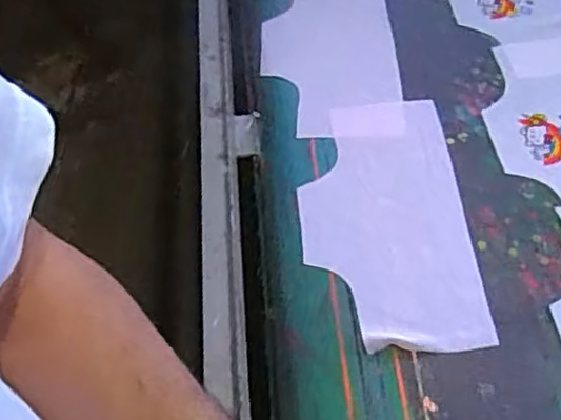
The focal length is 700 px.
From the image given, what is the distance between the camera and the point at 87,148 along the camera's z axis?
2135mm

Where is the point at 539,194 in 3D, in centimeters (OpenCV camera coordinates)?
(27.6, -1.7, 71.8)

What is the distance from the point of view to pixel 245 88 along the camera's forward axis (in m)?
0.873

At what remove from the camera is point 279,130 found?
818mm

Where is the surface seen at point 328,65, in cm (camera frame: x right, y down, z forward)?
(6.3, -17.9, 88.5)

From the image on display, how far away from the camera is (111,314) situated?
17.44 inches

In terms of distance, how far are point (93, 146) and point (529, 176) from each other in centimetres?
161.4

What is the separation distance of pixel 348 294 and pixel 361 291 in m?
0.012

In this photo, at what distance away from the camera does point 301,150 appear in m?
0.792

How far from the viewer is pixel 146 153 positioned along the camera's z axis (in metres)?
2.162

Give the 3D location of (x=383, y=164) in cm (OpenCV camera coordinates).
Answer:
(11.5, -5.0, 76.4)

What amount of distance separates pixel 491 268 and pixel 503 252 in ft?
0.085

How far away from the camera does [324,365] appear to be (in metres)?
0.624

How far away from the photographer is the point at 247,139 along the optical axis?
0.814 m

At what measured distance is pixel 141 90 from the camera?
2313mm

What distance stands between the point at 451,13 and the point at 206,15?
1.061 feet
